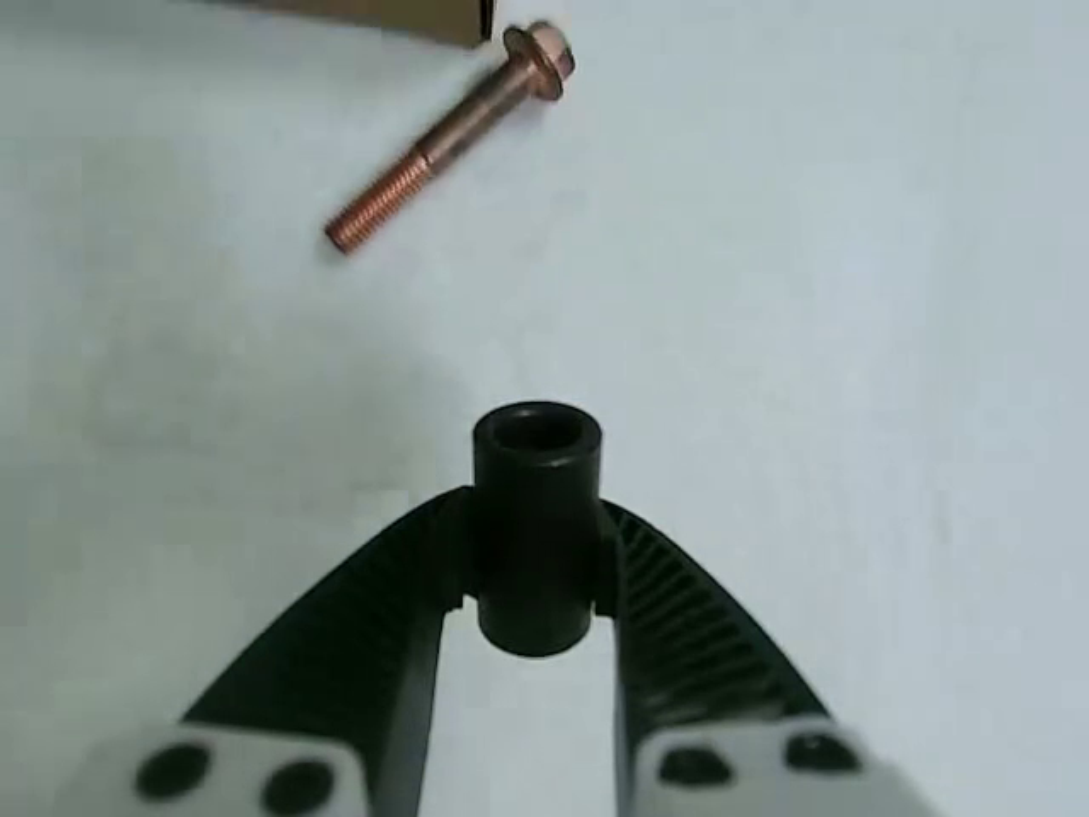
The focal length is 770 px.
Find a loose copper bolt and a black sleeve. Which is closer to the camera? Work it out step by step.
Loose copper bolt: pixel (446, 138), depth: about 18.9 cm
Black sleeve: pixel (540, 513), depth: about 11.6 cm
Depths: 11.6 < 18.9
Answer: black sleeve
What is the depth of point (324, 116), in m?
0.197
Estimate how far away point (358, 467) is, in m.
0.185
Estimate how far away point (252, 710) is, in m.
0.082
